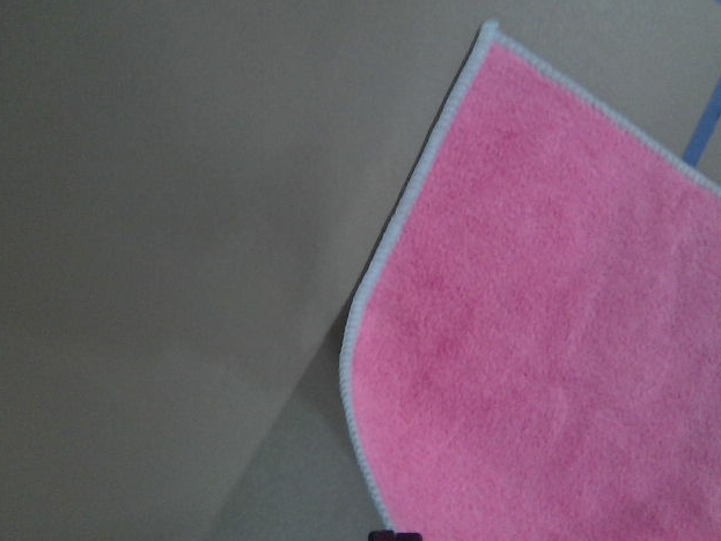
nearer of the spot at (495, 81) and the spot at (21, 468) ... spot at (21, 468)
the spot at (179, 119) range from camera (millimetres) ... 209
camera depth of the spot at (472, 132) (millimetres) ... 238
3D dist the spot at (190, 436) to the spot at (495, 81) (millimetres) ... 200
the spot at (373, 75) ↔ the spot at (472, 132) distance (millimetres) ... 50
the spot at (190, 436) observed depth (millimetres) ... 215
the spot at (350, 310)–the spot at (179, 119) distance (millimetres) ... 102
